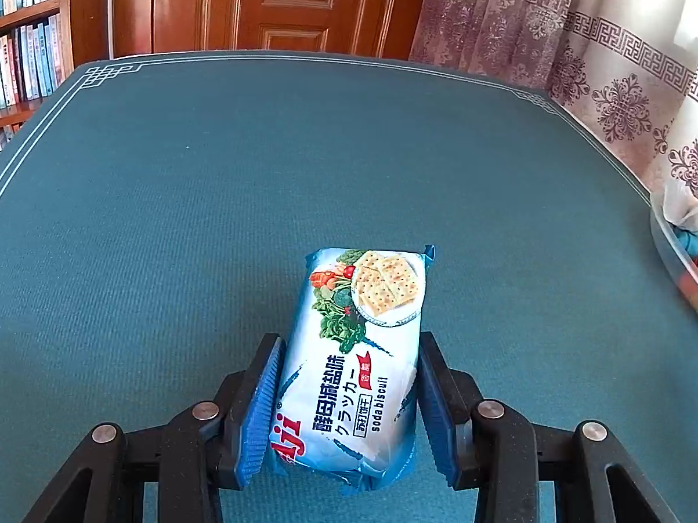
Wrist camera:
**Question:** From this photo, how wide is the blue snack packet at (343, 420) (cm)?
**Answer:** About 3.7 cm

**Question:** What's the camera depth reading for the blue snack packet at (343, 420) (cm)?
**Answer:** About 8.4 cm

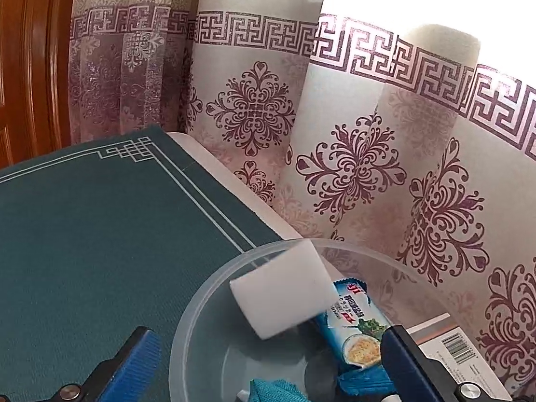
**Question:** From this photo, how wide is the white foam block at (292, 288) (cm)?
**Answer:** About 5.6 cm

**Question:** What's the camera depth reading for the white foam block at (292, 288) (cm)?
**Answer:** About 17.5 cm

